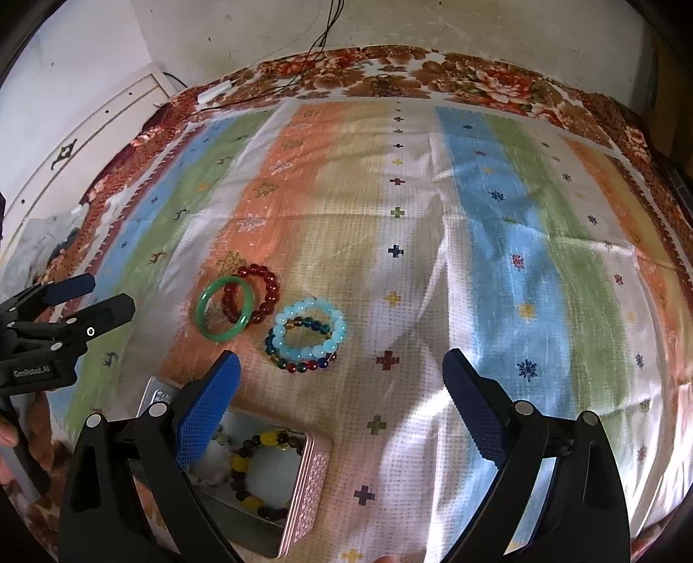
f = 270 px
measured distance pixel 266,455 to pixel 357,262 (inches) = 8
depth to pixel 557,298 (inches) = 9
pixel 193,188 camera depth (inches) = 16
